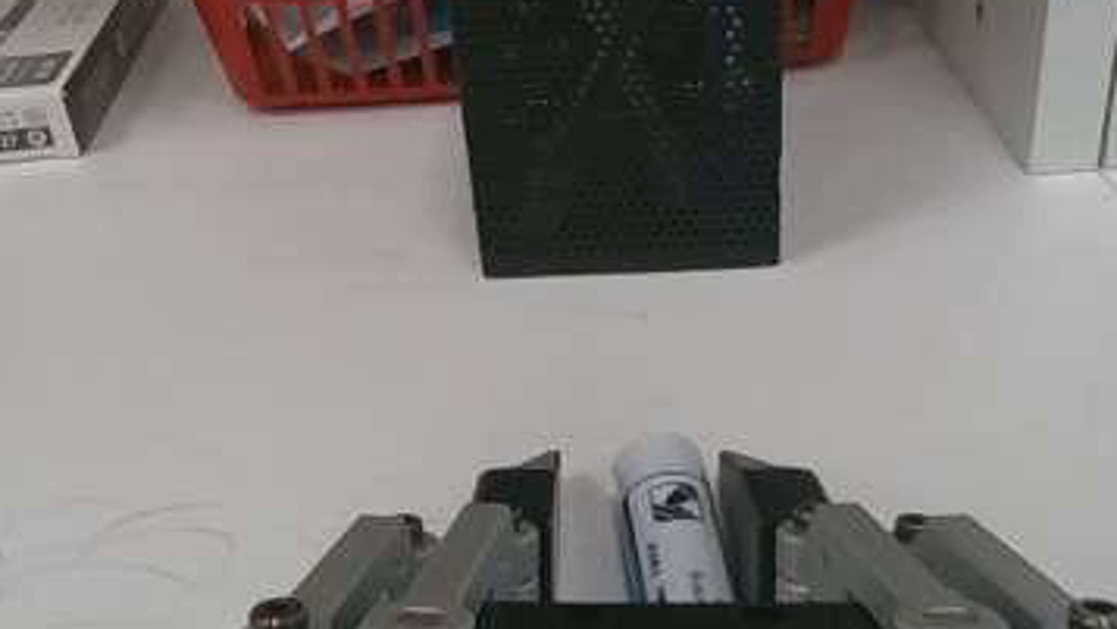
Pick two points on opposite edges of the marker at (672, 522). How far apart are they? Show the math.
Actual size ≈ 1.4 cm
Opposite edges: (628, 530), (711, 516)
Size in pixels = √((711 - 628)² + (530 - 516)²) = 84 px
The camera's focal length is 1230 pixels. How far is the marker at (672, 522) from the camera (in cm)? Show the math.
Distance from the camera = focal length · actual size / size in pixels = 1230 · 1.4 / 84 = 20.5 cm
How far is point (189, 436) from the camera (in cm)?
25.6
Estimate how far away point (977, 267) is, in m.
0.288
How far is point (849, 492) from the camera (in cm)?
22.7
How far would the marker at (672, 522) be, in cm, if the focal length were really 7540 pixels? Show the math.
Distance from the camera = focal length · actual size / size in pixels = 7540 · 1.4 / 84 = 125.7 cm
